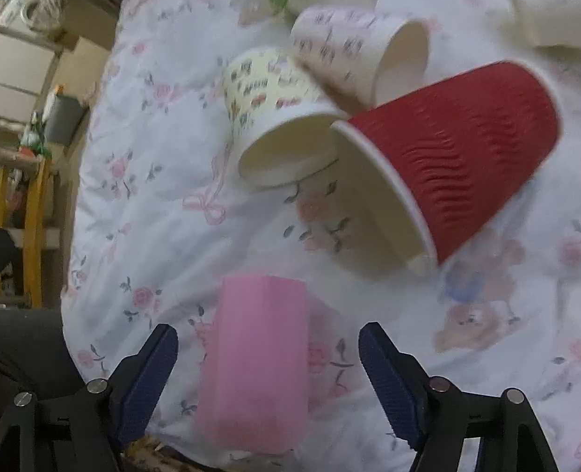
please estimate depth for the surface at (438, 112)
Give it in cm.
10.0 centimeters

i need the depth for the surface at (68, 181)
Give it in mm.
1133 millimeters

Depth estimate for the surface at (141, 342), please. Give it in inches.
8.3 inches

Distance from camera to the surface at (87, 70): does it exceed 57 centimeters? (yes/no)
Yes

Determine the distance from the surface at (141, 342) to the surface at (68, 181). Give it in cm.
141.0 centimeters

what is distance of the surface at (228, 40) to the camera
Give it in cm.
22.3 centimeters

